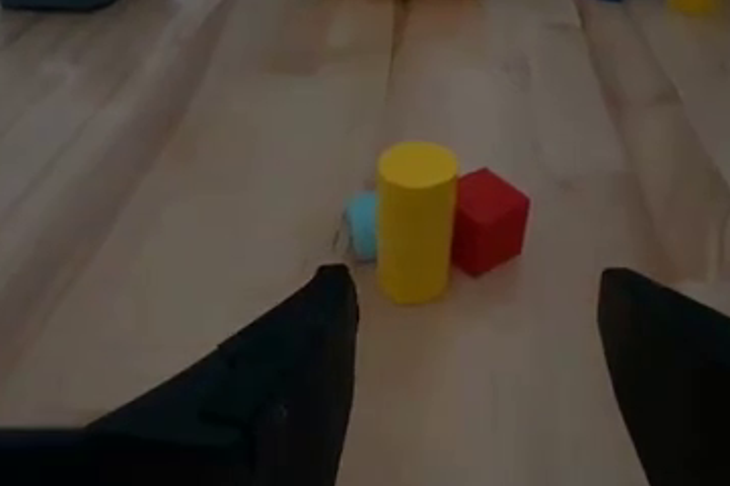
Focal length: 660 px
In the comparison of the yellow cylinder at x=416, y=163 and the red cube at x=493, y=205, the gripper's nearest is the yellow cylinder.
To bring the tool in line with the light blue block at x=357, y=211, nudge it left.
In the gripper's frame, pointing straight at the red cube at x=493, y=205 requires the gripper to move down.
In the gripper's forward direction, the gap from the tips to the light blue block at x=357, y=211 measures 16.3 cm.
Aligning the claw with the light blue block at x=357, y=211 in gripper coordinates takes 4.1 cm left and 4.9 cm down.
